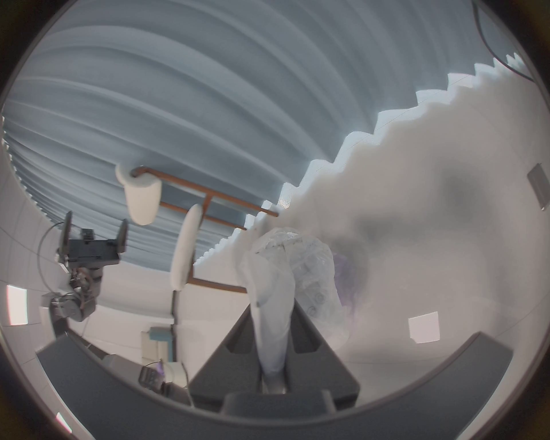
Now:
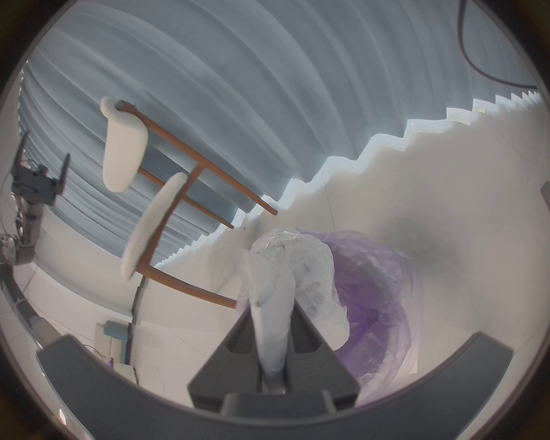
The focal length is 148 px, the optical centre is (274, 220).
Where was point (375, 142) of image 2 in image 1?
[350, 140]
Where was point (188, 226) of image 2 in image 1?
[209, 234]
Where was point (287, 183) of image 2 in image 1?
[281, 189]
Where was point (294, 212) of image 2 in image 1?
[291, 212]
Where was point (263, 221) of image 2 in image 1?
[269, 221]
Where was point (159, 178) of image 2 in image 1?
[178, 205]
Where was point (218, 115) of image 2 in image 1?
[212, 152]
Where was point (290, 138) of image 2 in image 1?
[273, 158]
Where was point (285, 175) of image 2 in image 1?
[278, 182]
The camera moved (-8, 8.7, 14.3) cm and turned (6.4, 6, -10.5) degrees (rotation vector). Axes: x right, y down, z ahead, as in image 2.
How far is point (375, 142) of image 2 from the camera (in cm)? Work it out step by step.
Same point in image 1: (350, 140)
Lens distortion: too large to triangulate
Estimated depth ≈ 47.1 cm
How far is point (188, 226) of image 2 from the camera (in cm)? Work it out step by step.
Same point in image 1: (209, 234)
Lens distortion: too large to triangulate
Estimated depth ≈ 91.0 cm
